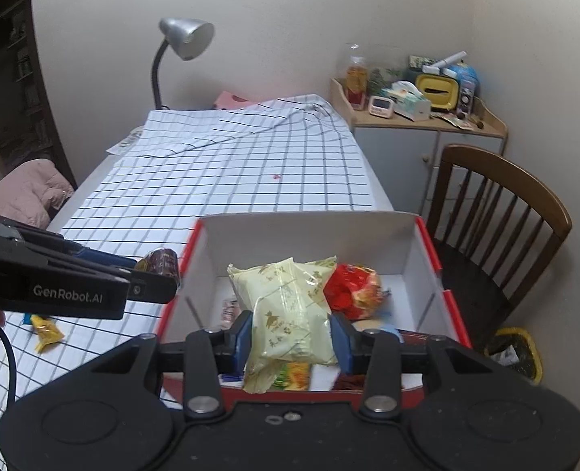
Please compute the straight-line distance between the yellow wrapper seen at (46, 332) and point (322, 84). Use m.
~1.153 m
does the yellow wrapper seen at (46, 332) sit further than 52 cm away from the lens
Nope
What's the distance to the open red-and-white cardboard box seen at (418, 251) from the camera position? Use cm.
~34.7 cm
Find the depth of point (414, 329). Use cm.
~34.7 cm
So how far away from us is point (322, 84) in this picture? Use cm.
~106.8 cm
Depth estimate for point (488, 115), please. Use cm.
~89.7 cm
